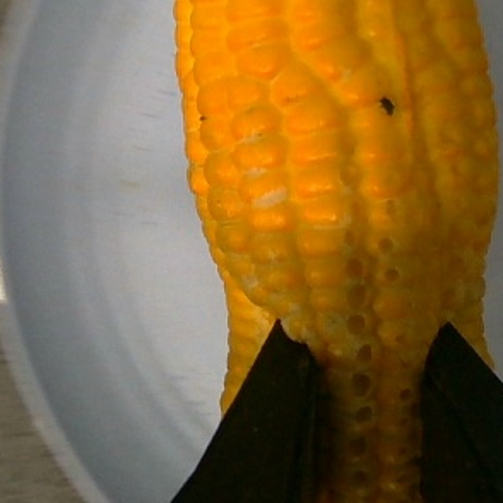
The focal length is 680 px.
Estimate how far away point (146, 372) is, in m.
0.189
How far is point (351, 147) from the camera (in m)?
0.084
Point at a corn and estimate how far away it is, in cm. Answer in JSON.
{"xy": [334, 64], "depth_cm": 8.6}
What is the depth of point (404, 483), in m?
0.088
